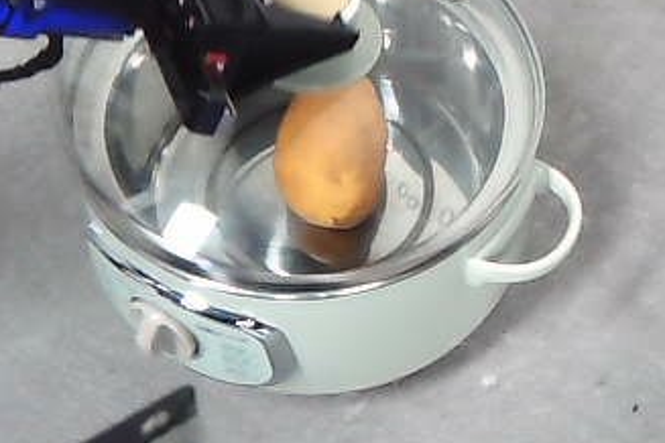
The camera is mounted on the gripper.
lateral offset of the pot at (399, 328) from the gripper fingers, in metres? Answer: 0.026 metres to the left
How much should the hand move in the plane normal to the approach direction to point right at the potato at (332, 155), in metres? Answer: 0.064 metres to the left, then 0.067 metres down
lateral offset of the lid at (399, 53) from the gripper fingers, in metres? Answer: 0.030 metres to the left
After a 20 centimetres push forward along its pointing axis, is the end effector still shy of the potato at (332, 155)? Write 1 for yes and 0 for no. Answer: 1
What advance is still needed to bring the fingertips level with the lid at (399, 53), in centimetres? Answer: approx. 41.4 centimetres
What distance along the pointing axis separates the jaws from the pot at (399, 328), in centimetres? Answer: approx. 29.3 centimetres
